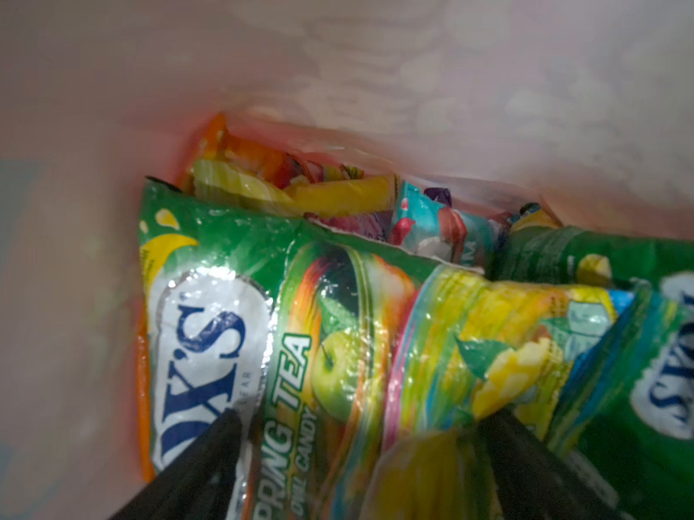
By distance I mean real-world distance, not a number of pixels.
range the point at x=564, y=452 to the point at x=438, y=339 = 0.059 metres
camera range to the point at x=437, y=414 = 0.082 metres
the point at x=464, y=401 depth value = 0.081 metres
